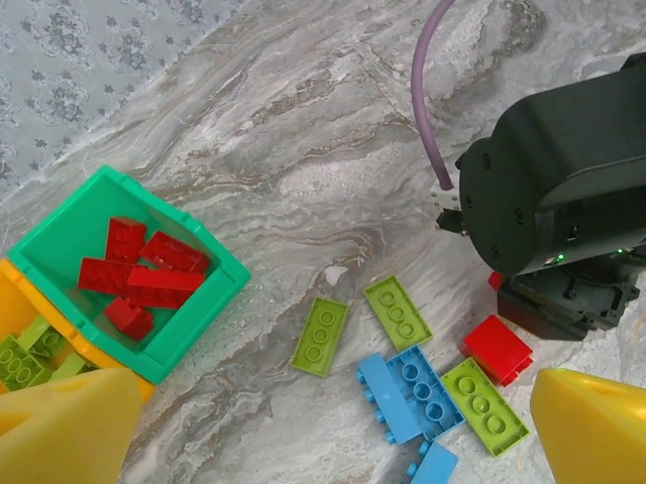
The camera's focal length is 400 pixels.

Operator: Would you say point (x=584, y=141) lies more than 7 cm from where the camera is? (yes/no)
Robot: yes
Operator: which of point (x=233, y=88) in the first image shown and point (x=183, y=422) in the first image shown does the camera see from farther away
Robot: point (x=233, y=88) in the first image shown
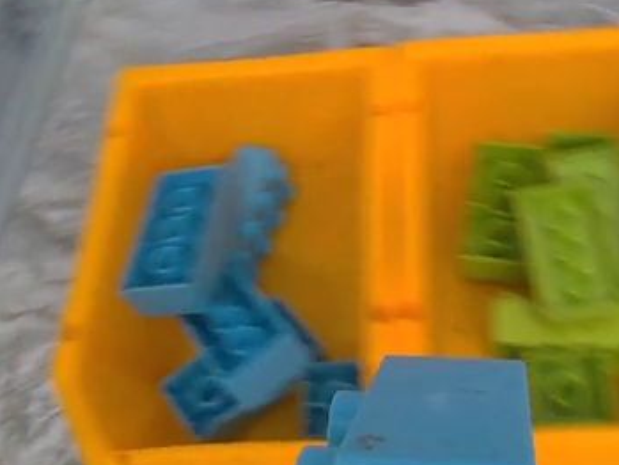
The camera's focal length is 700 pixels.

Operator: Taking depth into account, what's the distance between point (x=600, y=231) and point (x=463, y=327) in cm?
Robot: 7.3 cm
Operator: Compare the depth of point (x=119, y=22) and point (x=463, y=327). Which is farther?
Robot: point (x=119, y=22)
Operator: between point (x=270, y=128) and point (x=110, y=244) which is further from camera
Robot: point (x=270, y=128)
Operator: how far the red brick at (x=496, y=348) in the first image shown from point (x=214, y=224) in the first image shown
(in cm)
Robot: 29.8 cm
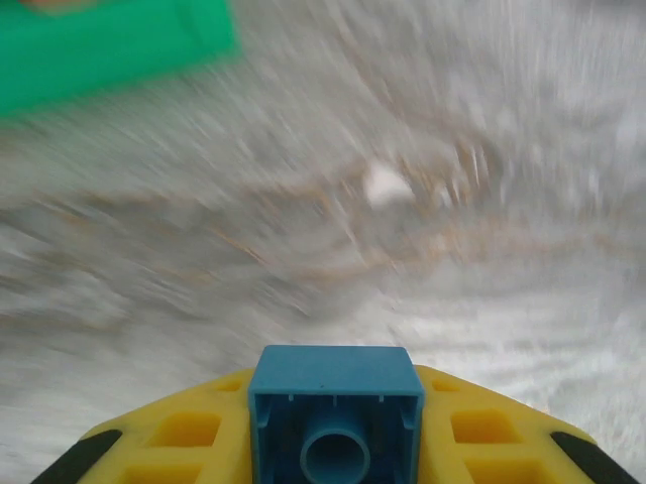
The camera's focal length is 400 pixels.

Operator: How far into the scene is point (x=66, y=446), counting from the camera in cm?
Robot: 15.8 cm
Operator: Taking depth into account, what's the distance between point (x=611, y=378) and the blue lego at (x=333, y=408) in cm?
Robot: 17.4 cm
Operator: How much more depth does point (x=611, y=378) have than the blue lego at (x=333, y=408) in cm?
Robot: 10.8 cm
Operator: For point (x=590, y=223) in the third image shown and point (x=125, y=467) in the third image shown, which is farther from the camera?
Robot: point (x=590, y=223) in the third image shown
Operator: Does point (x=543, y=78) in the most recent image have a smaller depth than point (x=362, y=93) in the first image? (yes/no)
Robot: yes
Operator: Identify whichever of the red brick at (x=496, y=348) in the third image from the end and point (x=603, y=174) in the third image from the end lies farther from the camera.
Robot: the red brick at (x=496, y=348) in the third image from the end
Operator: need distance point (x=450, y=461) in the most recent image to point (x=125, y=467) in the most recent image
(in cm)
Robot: 4.7 cm
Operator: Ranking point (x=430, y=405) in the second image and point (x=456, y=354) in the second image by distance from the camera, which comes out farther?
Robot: point (x=456, y=354) in the second image
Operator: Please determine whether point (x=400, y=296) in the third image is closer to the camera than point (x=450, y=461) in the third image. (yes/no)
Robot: no
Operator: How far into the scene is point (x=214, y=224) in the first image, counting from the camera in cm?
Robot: 42.6 cm
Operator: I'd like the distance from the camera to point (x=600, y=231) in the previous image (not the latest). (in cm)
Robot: 27.3 cm
